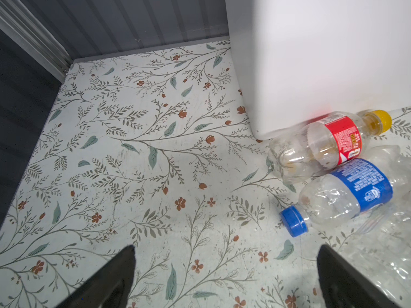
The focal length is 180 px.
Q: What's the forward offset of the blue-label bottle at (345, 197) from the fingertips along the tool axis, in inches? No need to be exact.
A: 4 inches
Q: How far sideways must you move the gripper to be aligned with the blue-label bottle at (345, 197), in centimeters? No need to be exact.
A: right by 13 centimeters
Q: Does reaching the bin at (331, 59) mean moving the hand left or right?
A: right
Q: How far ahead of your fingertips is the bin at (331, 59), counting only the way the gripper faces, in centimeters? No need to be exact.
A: 13 centimeters
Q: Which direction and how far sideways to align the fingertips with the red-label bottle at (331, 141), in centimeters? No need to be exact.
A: right by 13 centimeters
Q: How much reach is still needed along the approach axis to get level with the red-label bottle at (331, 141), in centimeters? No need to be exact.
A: 14 centimeters
